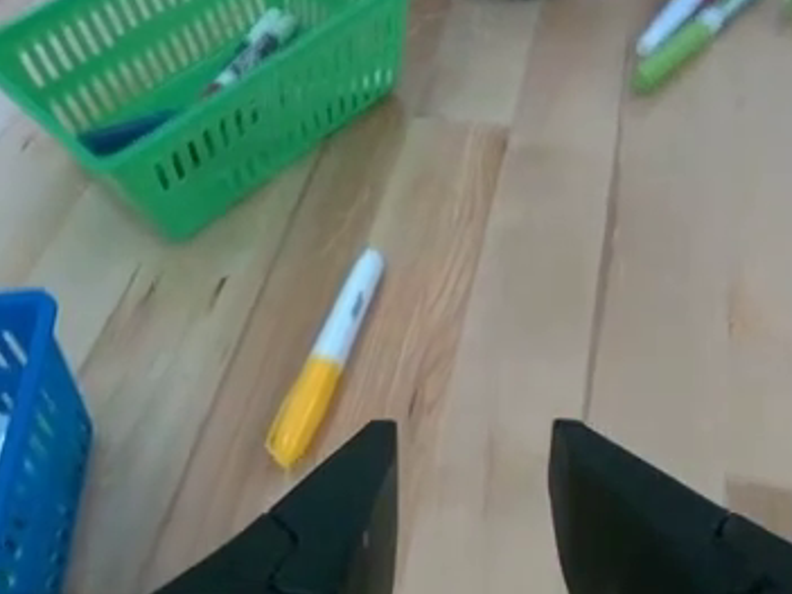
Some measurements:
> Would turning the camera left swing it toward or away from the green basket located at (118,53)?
toward
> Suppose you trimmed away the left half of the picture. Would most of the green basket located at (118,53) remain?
no
